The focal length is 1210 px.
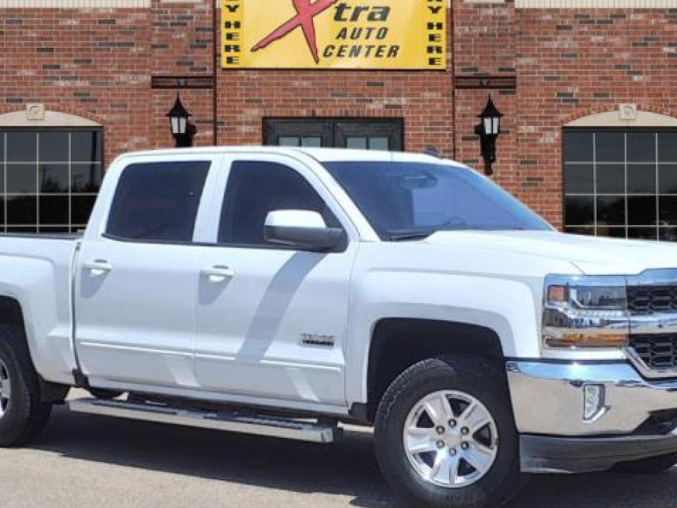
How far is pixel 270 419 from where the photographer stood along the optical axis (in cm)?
691

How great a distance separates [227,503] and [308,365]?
872 mm

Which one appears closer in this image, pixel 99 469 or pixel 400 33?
pixel 99 469

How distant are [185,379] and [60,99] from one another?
45.3 ft

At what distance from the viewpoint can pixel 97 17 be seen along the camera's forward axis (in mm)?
20089

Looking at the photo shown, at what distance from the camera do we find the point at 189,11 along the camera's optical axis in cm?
1983

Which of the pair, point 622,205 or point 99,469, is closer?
point 99,469

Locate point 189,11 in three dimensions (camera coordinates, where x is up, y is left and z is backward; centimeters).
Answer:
(398, 244, -1983)

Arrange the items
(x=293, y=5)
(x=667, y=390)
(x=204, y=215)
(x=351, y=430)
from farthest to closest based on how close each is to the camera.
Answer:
1. (x=293, y=5)
2. (x=351, y=430)
3. (x=204, y=215)
4. (x=667, y=390)

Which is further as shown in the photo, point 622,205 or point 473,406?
point 622,205

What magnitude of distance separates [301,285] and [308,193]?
0.61 m

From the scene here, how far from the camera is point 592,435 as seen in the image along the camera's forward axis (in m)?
5.90

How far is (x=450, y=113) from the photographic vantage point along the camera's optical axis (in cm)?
2006

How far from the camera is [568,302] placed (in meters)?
5.88

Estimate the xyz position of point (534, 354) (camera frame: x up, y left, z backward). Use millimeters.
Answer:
(-492, -959, -5944)

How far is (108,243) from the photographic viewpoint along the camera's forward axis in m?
7.77

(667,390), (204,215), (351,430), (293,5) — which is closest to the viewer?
(667,390)

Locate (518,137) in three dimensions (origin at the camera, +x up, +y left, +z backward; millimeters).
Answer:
(1935, -2983, -20072)

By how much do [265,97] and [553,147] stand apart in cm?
486

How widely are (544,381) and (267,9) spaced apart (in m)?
14.9

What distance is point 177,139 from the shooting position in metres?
19.4

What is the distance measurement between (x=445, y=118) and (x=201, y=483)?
1366 centimetres

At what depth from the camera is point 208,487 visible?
6976 millimetres
